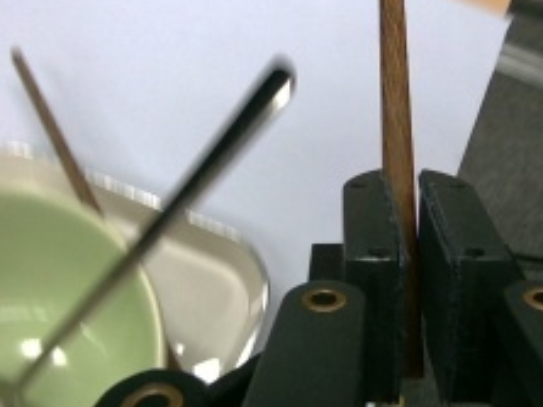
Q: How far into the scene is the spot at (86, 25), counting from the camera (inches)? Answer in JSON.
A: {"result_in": 12.0}
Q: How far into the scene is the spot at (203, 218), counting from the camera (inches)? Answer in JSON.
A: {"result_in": 9.6}
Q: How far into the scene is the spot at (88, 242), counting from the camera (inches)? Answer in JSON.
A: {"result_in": 6.9}
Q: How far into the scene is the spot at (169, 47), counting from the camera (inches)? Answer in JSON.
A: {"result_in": 11.7}
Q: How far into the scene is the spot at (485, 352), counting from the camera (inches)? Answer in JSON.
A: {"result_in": 2.9}
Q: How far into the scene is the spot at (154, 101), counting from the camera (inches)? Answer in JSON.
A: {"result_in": 10.9}
